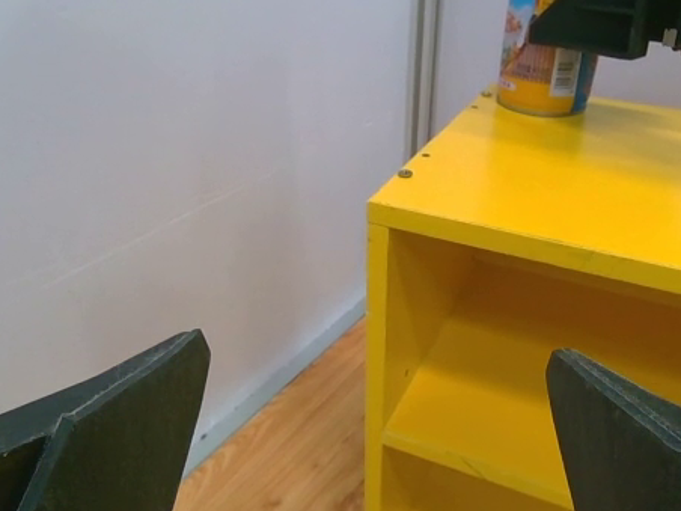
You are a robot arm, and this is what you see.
i need the depth for point (158, 460)
[cm] 12 cm
Camera-to-counter at (610, 201) range? [cm] 29 cm
what's the real distance point (413, 33) to the counter at (610, 201)
[cm] 51 cm
Can you tell me whether point (413, 33) or point (672, 112) is closer to the camera? point (672, 112)
How far away from the viewer does point (622, 446) sit? [cm] 10 cm
Does point (440, 38) lie farther from the camera than point (302, 52)? Yes or no? yes
